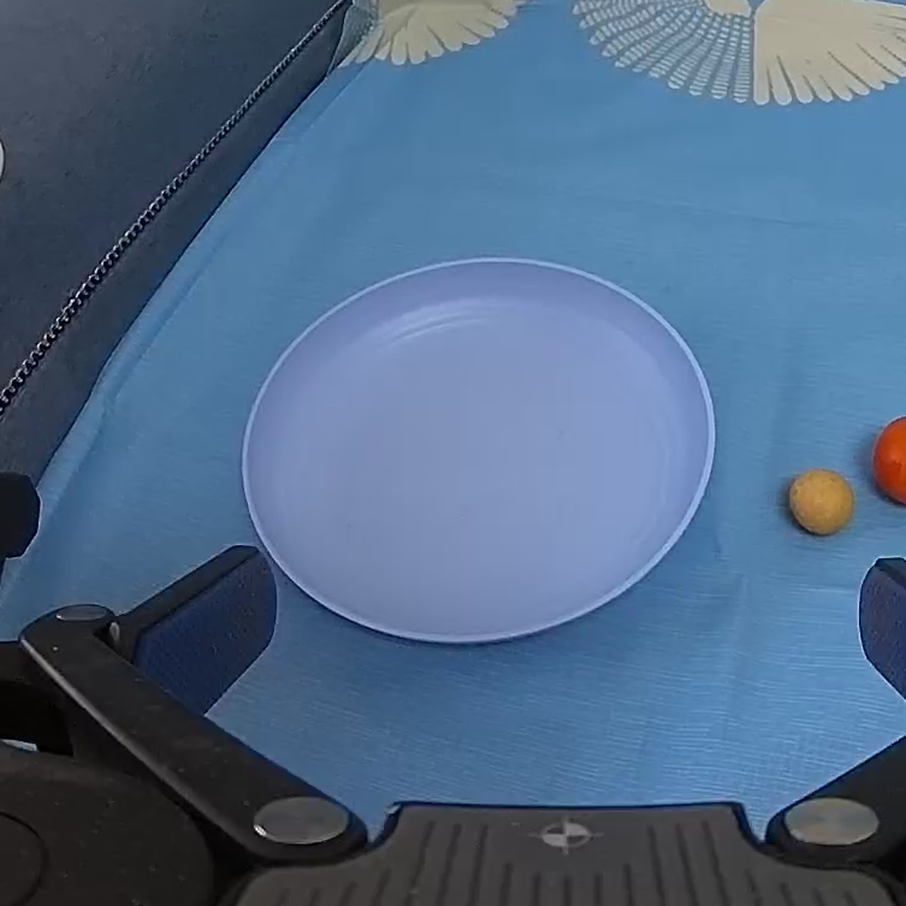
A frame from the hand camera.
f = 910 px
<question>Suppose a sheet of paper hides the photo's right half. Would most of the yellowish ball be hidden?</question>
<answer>yes</answer>
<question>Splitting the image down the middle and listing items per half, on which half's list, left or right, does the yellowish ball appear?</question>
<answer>right</answer>
